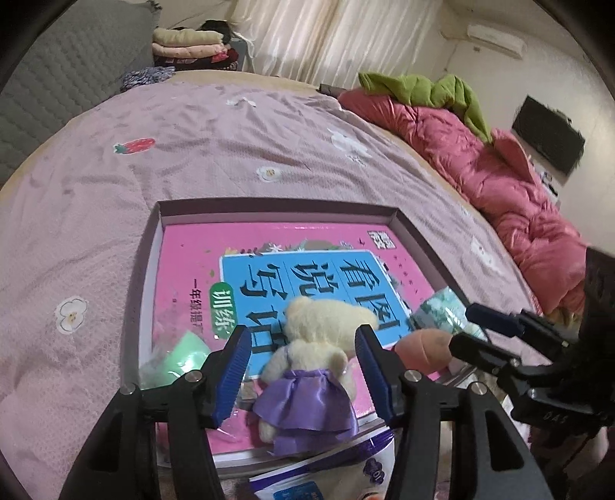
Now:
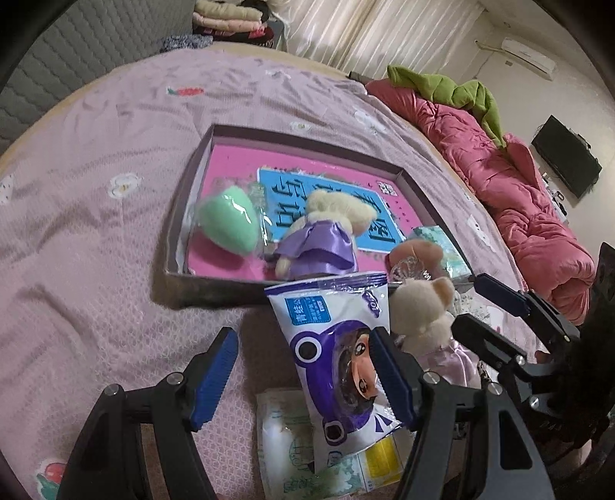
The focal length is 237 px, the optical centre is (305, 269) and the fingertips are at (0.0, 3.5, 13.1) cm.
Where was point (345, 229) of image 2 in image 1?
[338, 372]
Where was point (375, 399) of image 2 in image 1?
out of view
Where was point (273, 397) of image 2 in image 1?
out of view
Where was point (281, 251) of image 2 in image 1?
[261, 413]
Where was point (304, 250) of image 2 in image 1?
[288, 425]
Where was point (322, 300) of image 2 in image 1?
[314, 486]
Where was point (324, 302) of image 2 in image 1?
[317, 487]
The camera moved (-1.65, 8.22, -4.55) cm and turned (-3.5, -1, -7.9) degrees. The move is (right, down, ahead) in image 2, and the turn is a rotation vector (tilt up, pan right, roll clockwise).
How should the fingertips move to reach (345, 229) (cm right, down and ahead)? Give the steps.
In image 1: (338, 372)
Lens distortion: small
With the camera's turn undone = (338, 372) rotated by (3.5, 1, 7.9) degrees = (328, 359)
Parallax in y = 359 - 229 = 130 px
Pixels from centre = 359 - 269 = 90 px
Depth = (focal length * move down - pixels from centre * move ahead) / parallax = (237 * 8.22 - 90 * (-4.55)) / 130 = (1948.14 - (-409.5)) / 130 = 2357.64 / 130 = 18.1 cm
Right of the camera = (x - centre x) * depth / focal length = (345 - 305) * 18.1 / 237 = 3.1 cm
Down from the camera = (y - centre y) * depth / focal length = (229 - 269) * 18.1 / 237 = -3.1 cm
Offset = (right, down, depth) - fingertips = (3.1, -3.1, 18.1) - (0.0, 3.5, 13.1) = (3.1, -6.6, 5.0) cm
If I closed now, would that point be between the fingertips? no
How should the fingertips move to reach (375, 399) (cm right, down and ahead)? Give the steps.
In image 1: out of view, so can't triangulate
Estimated depth: about 11.5 cm
Right of the camera: about 4.0 cm
Down from the camera: about 7.4 cm
Offset = (right, down, depth) - fingertips = (4.0, 7.4, 11.5) - (0.0, 3.5, 13.1) = (4.0, 3.9, -1.6) cm
If I closed now, would that point be between the fingertips? no
